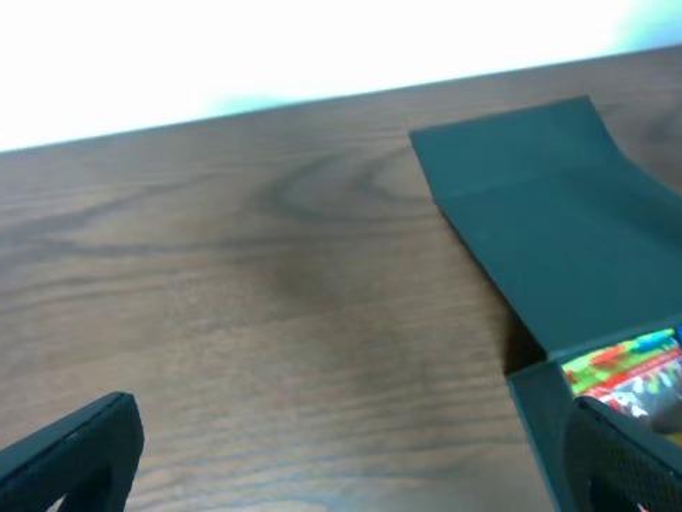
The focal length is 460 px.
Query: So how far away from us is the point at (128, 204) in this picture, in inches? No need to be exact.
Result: ~16 inches
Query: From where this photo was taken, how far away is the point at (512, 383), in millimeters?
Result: ~357 millimeters
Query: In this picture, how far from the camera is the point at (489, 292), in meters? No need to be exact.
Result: ~0.39 meters
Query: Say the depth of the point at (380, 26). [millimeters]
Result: ~425 millimeters
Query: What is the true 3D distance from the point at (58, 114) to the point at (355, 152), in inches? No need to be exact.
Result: ~11 inches
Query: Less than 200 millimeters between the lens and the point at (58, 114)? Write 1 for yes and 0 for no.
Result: 0
